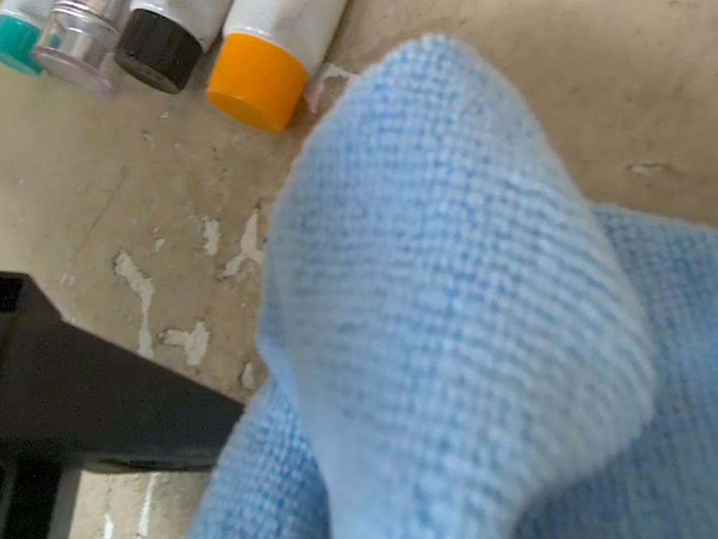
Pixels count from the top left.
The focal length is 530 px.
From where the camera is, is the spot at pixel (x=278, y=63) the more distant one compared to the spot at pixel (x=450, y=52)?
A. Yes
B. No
A.
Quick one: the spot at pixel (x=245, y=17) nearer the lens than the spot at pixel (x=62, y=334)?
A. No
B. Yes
A.
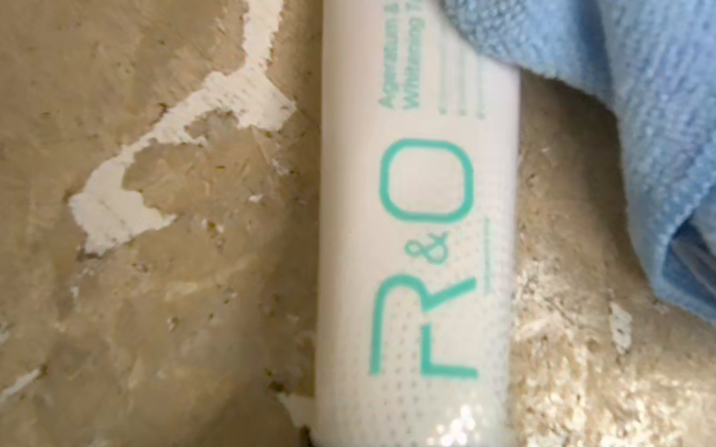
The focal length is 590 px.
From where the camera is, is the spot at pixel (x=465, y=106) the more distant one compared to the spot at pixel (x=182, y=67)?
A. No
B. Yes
A.
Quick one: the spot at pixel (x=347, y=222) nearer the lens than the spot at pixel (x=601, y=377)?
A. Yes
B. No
A.
